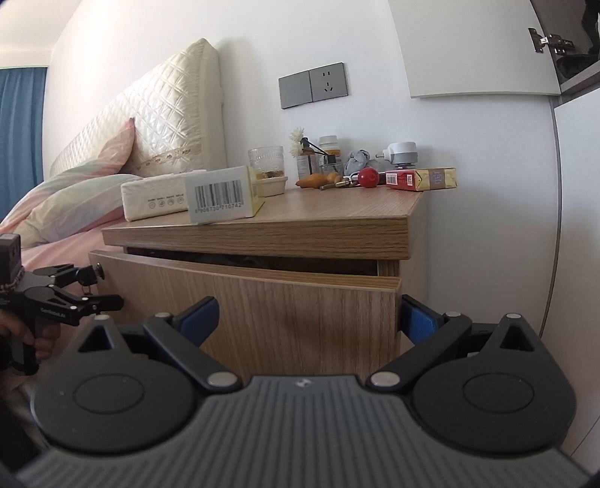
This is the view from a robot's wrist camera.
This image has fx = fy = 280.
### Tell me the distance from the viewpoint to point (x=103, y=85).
100.3 centimeters.

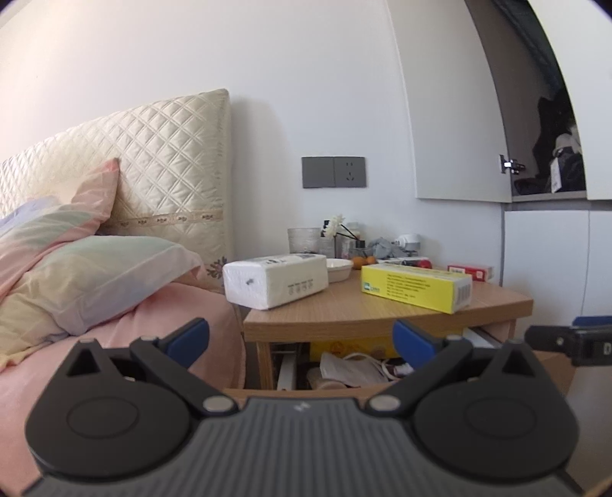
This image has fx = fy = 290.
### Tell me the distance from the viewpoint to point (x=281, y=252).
74.9 centimeters.

